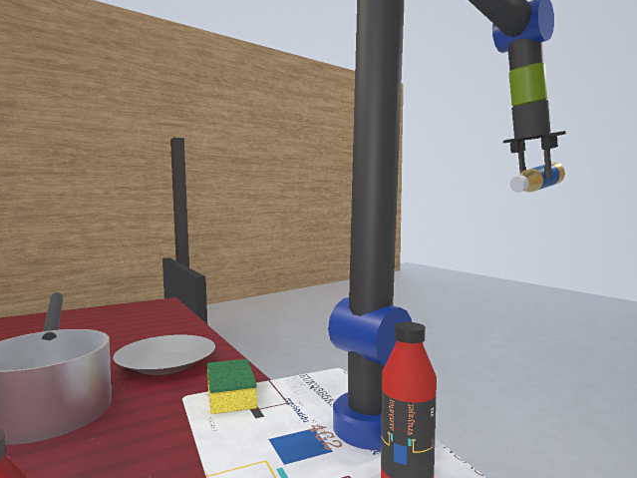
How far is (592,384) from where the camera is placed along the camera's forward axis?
87.64 inches

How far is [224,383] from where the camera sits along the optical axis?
584mm

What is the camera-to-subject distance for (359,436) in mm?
490

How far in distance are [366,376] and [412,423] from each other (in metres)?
0.103

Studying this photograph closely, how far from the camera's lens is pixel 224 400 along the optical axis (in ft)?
1.876

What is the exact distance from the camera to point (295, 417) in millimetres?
564

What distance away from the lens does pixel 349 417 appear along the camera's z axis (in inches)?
19.65

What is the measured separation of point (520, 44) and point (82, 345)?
35.57 inches

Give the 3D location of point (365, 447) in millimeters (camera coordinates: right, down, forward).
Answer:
(55, 247, 489)

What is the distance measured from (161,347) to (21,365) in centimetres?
24.5

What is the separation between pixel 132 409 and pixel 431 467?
415mm

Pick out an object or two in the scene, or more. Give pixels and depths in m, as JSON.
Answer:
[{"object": "pot", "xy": [42, 389], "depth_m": 0.496}, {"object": "sponge", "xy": [231, 386], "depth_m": 0.574}]

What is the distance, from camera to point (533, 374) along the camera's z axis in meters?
2.347

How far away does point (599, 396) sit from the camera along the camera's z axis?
82.29 inches

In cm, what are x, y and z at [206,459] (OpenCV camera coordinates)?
(-12.9, 25.5, 46.8)
